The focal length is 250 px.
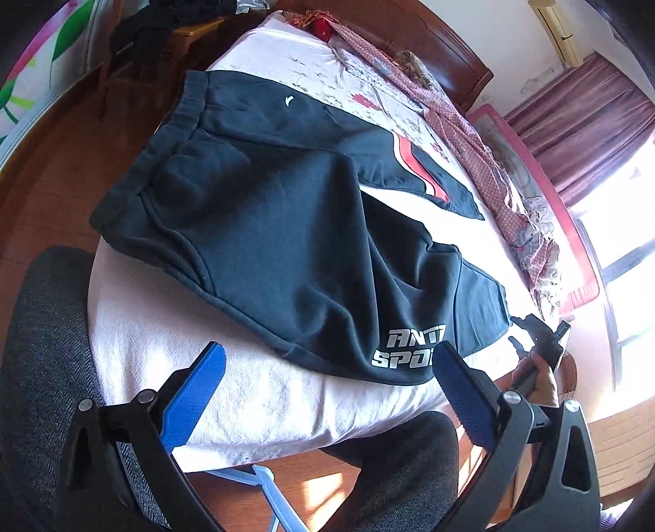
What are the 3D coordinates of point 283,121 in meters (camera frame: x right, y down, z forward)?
(-0.064, -0.225, 0.320)

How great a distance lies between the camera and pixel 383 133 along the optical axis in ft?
1.526

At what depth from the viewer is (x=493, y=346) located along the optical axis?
48.5cm

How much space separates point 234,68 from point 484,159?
110.2cm

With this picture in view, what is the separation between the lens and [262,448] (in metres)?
0.182

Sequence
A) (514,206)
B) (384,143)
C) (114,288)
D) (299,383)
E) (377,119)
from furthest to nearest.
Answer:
(514,206) > (377,119) > (384,143) > (299,383) > (114,288)

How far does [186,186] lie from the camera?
0.188 m

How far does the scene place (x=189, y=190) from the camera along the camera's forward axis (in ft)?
0.622

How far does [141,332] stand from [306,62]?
0.822m

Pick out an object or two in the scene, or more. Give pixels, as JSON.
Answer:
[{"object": "wooden headboard", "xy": [442, 44]}]

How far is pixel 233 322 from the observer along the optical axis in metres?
0.208

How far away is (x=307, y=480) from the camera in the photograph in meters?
0.701

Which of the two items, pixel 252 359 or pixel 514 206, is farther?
pixel 514 206

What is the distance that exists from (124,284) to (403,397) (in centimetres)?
31.6

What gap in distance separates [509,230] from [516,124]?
202.6 centimetres

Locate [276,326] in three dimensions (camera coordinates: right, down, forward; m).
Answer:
(-0.041, 0.043, 0.203)

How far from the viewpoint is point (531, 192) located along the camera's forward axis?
1.247 metres
